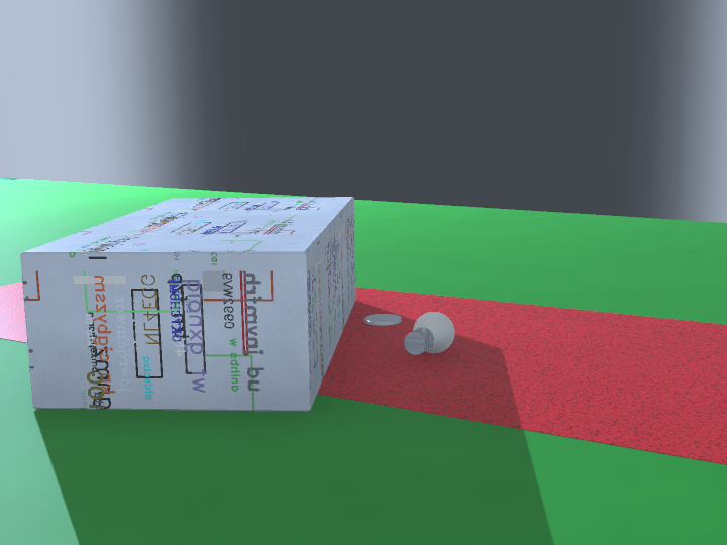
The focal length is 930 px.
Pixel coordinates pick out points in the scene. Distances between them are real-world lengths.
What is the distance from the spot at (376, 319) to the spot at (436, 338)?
9cm

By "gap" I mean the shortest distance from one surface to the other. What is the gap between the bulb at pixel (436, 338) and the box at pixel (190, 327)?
4cm

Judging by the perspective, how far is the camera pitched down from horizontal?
10°

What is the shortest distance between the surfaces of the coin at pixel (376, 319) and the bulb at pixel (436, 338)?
6cm

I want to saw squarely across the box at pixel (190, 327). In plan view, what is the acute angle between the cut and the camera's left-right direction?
5°

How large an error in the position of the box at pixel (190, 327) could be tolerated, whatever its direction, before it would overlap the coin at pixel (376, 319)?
1cm

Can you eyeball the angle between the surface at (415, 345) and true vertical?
0°

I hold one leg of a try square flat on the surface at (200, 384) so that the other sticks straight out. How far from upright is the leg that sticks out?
90°

